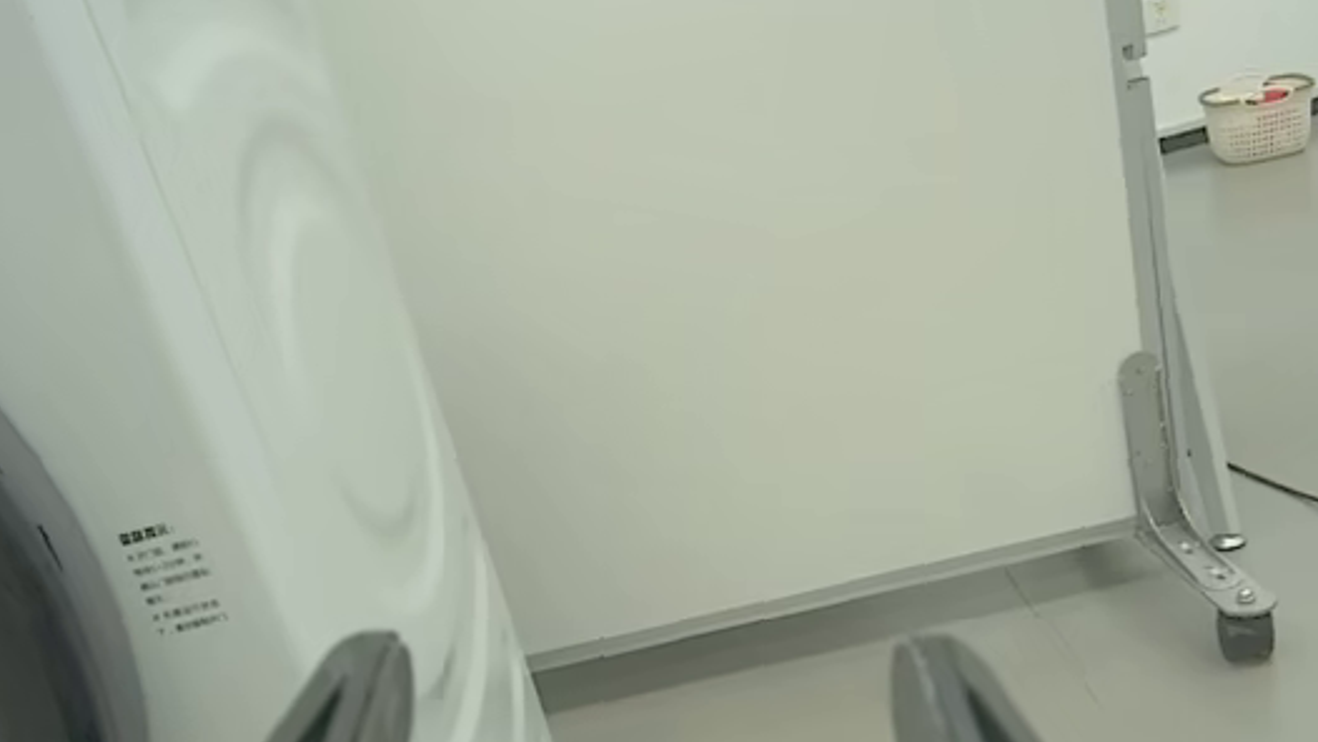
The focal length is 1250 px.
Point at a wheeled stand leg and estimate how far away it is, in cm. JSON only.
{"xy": [1244, 600], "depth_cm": 90.4}
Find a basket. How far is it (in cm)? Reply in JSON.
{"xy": [1256, 104], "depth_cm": 217.2}
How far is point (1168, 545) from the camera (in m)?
1.014
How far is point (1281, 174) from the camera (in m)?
2.121
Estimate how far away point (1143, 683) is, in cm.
95.1
